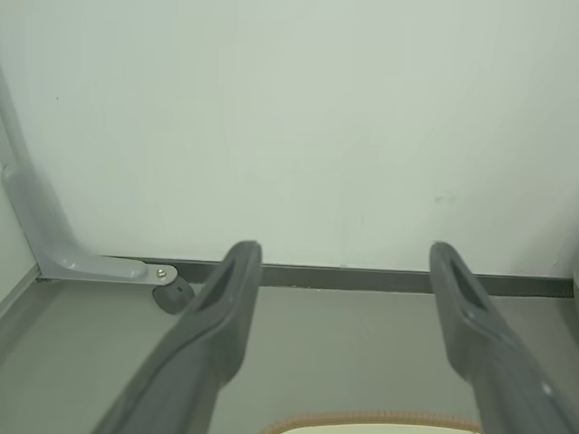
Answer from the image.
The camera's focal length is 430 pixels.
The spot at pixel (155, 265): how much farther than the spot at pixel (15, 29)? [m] 0.158
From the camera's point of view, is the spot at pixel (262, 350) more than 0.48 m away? Yep.
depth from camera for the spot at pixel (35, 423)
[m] 0.566
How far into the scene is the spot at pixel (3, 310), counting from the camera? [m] 0.640
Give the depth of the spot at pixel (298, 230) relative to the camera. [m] 0.721
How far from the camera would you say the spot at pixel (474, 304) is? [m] 0.100
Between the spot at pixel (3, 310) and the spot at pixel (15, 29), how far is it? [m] 0.383
